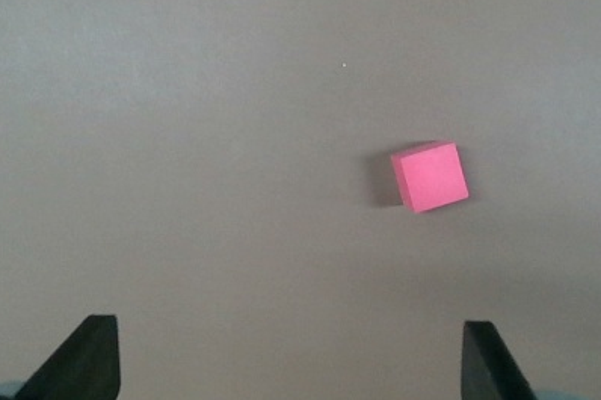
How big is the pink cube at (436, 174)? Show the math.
Actual size ~ 6.7 cm
Opposite edges: (399, 185), (462, 167)
Size in pixels = sqrt((462 - 399)**2 + (185 - 167)**2) = 66 px
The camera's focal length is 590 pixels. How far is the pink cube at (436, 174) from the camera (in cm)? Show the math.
Distance from the camera = focal length * actual size / size in pixels = 590 * 6.7 / 66 = 59.9 cm
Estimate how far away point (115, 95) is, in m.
0.642
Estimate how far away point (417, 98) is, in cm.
65.9
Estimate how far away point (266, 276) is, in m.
0.654
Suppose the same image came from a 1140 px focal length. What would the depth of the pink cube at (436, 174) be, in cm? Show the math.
Distance from the camera = focal length * actual size / size in pixels = 1140 * 6.7 / 66 = 115.7 cm
